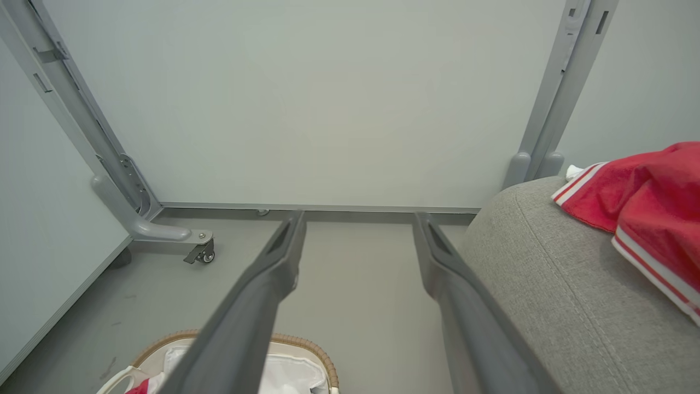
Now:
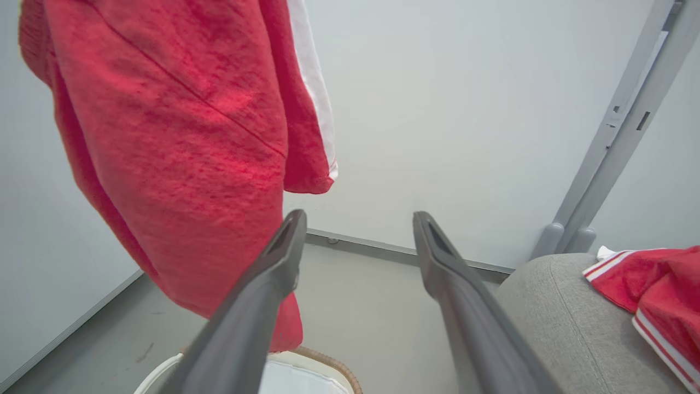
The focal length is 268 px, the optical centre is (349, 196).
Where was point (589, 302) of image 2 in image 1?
[562, 229]
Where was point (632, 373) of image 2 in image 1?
[618, 302]
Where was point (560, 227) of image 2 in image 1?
[526, 157]
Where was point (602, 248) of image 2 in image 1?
[571, 167]
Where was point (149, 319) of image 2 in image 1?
[108, 332]
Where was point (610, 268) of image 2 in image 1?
[581, 187]
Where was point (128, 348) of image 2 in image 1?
[89, 366]
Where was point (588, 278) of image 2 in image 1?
[558, 202]
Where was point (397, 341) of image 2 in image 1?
[375, 302]
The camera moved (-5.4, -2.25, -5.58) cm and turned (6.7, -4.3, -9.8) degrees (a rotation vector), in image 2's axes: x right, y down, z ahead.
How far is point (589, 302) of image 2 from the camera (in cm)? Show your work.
In image 1: (562, 229)
Lens distortion: too large to triangulate
Depth by eye ≈ 29.1 cm
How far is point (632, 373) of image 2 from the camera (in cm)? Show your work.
In image 1: (618, 302)
Lens distortion: too large to triangulate
Depth by eye ≈ 22.1 cm
